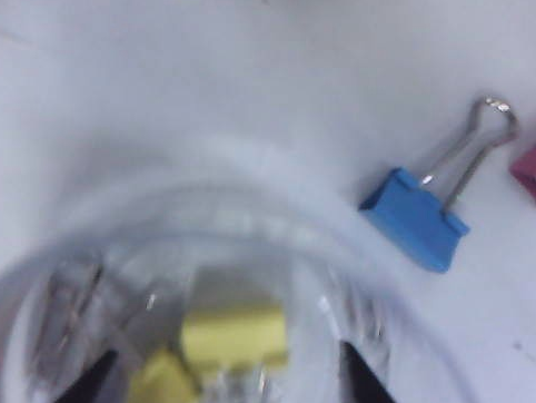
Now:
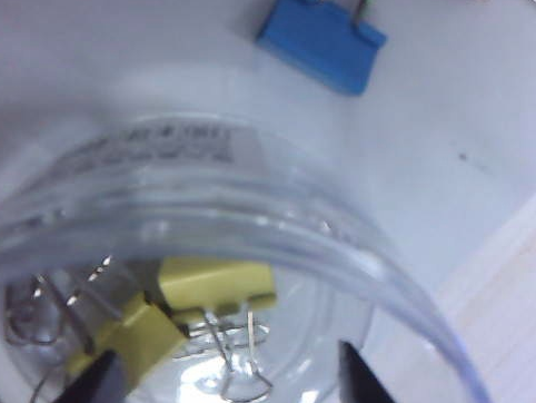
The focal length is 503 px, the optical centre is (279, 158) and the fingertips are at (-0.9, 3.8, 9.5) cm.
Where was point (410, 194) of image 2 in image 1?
[468, 370]
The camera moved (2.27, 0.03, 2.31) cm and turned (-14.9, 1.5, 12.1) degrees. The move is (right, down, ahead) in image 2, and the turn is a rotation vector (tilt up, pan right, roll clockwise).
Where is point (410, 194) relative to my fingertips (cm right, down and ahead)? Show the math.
Same point in image 1: (468, 370)
Lens distortion: small
With the camera's turn undone = (468, 370) rotated by (14.9, -1.5, -12.1) degrees = (466, 189)
Parallax in x = 466 - 410 = 56 px
Pixels from centre = 466 - 279 = 187 px
Depth = (focal length * move right - pixels from centre * move ahead) / parallax = (503 * 2.27 - 187 * 2.31) / 56 = (1141.81 - 431.97) / 56 = 709.84 / 56 = 12.7 cm
Right of the camera = (x - centre x) * depth / focal length = (410 - 279) * 12.7 / 503 = 3.3 cm
Down from the camera = (y - centre y) * depth / focal length = (194 - 158) * 12.7 / 503 = 0.9 cm
Offset = (right, down, depth) - fingertips = (3.3, 0.9, 12.7) - (-0.9, 3.8, 9.5) = (4.2, -2.9, 3.2) cm
Between the fingers? no
